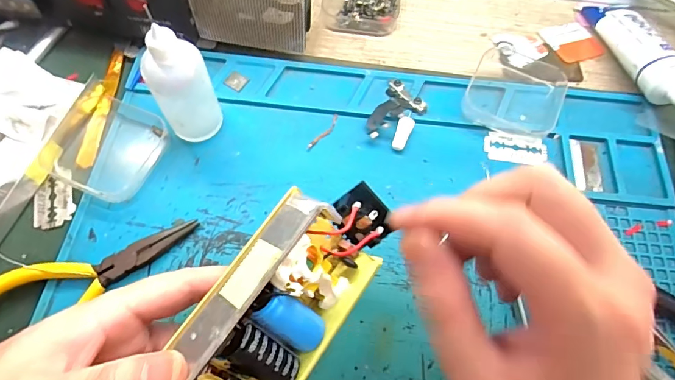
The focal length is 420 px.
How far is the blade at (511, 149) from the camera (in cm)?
28.8
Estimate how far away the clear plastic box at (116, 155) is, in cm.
27.3
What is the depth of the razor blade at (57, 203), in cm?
26.3
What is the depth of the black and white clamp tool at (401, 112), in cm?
29.2
